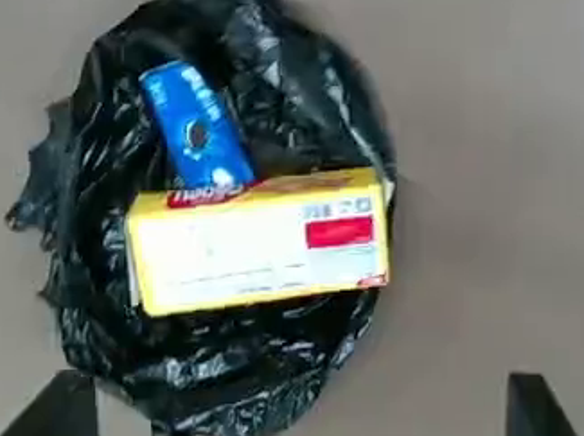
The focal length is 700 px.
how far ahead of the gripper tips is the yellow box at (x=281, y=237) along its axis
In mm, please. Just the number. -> 391
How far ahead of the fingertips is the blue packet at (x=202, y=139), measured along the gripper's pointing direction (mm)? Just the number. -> 405
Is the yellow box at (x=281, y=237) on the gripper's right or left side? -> left
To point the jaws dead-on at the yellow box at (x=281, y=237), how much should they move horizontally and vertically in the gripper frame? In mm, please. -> left: 47, down: 63
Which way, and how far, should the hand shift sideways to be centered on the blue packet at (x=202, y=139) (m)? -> left: 0.11
